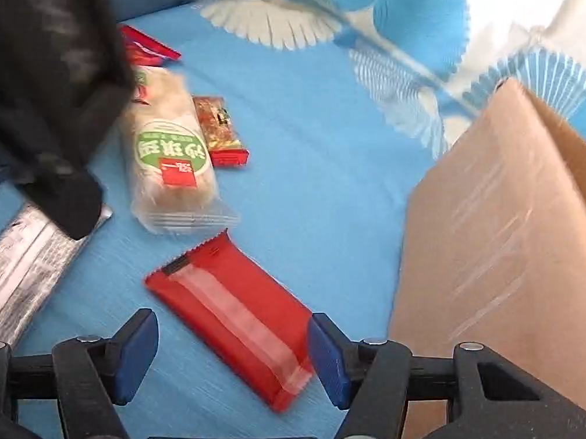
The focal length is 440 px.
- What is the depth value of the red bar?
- 188 mm
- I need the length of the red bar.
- 81 mm
